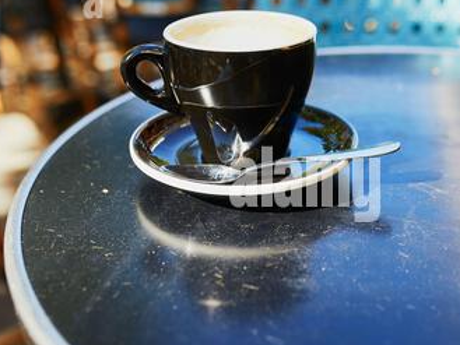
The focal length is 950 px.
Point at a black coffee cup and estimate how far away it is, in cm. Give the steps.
Pixel: (231, 78)
Edge pixels: (122, 71), (309, 84)
Apparent size = sqrt((309 - 122)^2 + (84 - 71)^2) = 187 px
Real size ≈ 11.3 cm
Distance from the camera = focal length * real size / apparent size = 950 * 11.3 / 187 = 57.4 cm
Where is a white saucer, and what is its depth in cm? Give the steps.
Pixel: (186, 151)
Edge pixels: (130, 154), (357, 143)
Apparent size = sqrt((357 - 130)^2 + (154 - 143)^2) = 227 px
Real size ≈ 14.8 cm
Distance from the camera = focal length * real size / apparent size = 950 * 14.8 / 227 = 61.9 cm
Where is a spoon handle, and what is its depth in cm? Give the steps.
Pixel: (334, 155)
Edge pixels: (245, 169), (400, 147)
Apparent size = sqrt((400 - 245)^2 + (169 - 147)^2) = 157 px
Real size ≈ 9.3 cm
Distance from the camera = focal length * real size / apparent size = 950 * 9.3 / 157 = 56.3 cm
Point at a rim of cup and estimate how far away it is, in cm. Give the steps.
Pixel: (245, 17)
Edge pixels: (164, 30), (315, 27)
Apparent size = sqrt((315 - 164)^2 + (30 - 27)^2) = 151 px
Real size ≈ 9.5 cm
Distance from the camera = focal length * real size / apparent size = 950 * 9.5 / 151 = 59.8 cm
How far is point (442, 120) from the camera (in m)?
0.688
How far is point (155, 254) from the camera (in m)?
0.524
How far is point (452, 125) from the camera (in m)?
0.682
